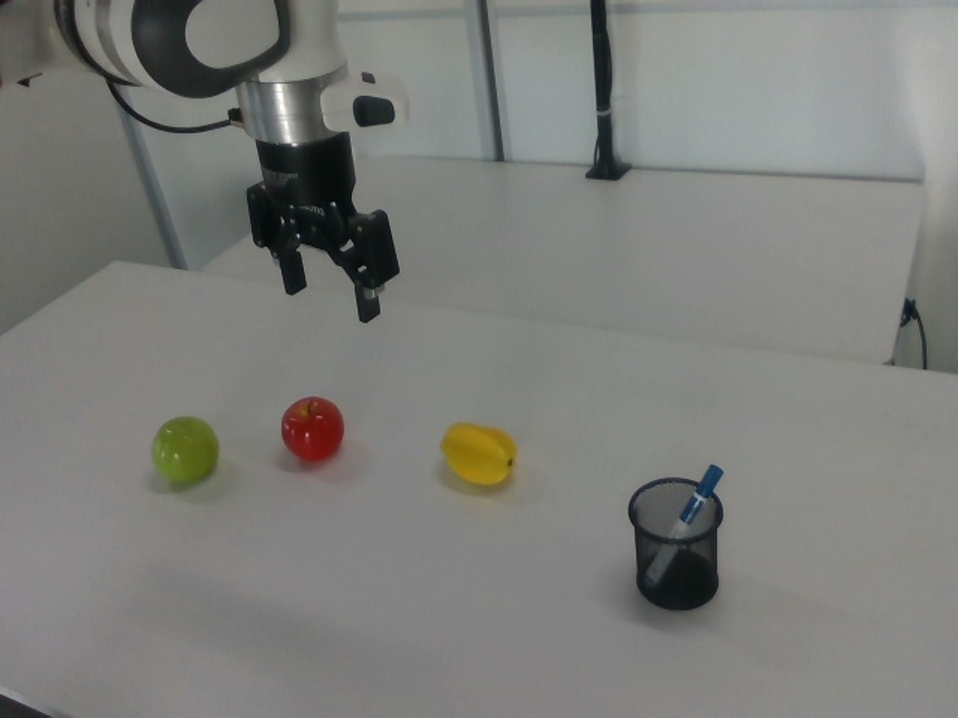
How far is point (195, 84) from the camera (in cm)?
60.4
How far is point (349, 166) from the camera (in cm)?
74.5
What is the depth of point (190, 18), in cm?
57.6
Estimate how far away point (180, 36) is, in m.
0.577
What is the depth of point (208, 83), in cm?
60.7
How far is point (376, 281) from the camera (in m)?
0.756
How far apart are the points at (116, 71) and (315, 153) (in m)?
0.154
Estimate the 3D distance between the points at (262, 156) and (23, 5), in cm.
19.1
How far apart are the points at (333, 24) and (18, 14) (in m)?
0.214
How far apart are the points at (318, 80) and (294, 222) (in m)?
0.136
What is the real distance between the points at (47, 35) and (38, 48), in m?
0.012
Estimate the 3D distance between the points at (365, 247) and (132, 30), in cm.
24.1
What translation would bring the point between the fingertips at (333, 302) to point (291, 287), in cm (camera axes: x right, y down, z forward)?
-4.1, -1.5, 1.2
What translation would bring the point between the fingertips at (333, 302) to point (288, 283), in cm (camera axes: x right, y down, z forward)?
-4.3, -1.8, 0.7
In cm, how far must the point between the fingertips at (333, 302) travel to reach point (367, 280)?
7.1
